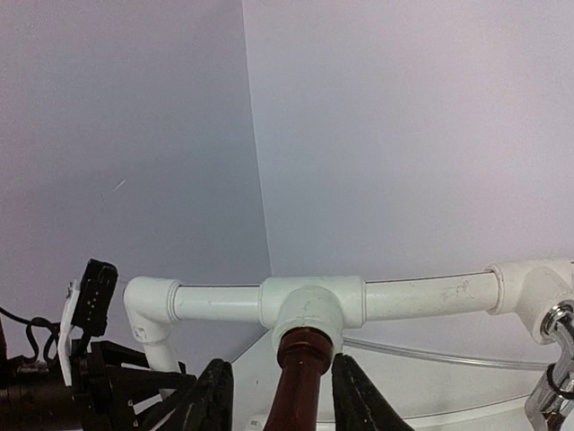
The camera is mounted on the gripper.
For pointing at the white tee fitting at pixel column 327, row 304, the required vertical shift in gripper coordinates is down.
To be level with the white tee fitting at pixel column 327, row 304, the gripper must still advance 2.5in.
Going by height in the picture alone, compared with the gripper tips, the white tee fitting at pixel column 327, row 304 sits higher.
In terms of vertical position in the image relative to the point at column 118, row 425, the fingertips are further up.
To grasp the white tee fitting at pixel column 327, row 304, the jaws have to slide right.
